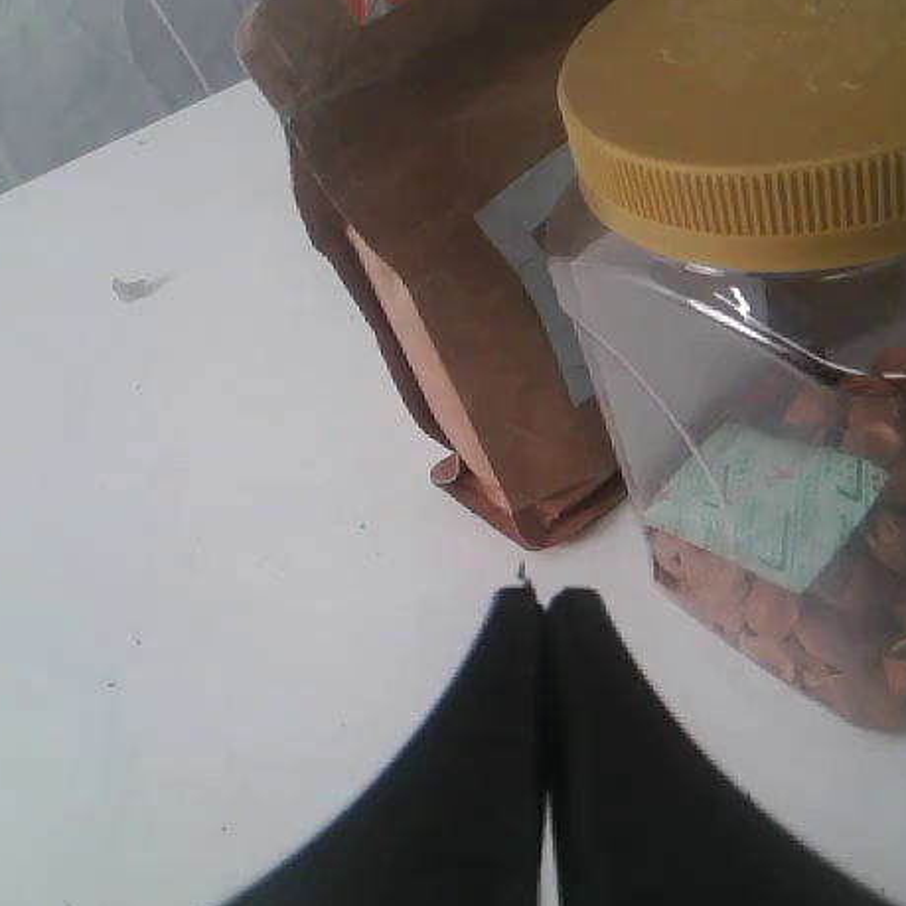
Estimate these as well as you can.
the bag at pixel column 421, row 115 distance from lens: 233 millimeters.
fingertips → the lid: 84 millimeters.
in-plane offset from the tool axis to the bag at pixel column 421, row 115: 29 millimeters to the left, 53 millimeters up.
